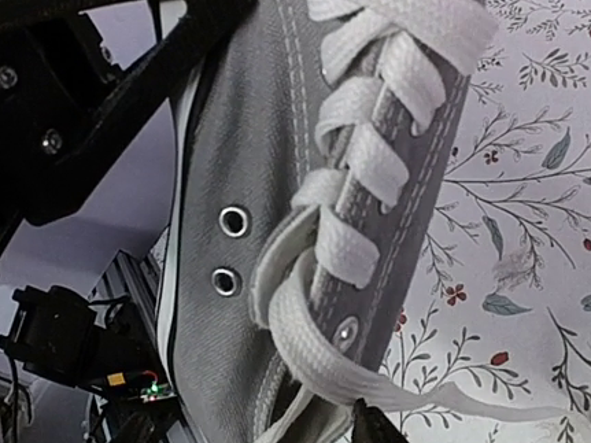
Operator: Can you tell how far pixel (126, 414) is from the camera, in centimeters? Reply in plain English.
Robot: Along the camera's viewing axis, pixel (126, 414) is 43.5 cm out.
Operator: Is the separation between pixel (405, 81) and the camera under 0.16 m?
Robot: yes
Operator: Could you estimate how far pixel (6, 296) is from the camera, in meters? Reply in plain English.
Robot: Looking through the camera, pixel (6, 296) is about 0.365 m away.
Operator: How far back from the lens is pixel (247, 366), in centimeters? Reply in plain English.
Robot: Measured from the camera, pixel (247, 366) is 12.8 cm away.
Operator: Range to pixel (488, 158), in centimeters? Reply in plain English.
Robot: The depth of pixel (488, 158) is 31.8 cm.
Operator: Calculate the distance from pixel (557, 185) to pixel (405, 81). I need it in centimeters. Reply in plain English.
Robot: The Euclidean distance from pixel (557, 185) to pixel (405, 81) measures 24.9 cm.
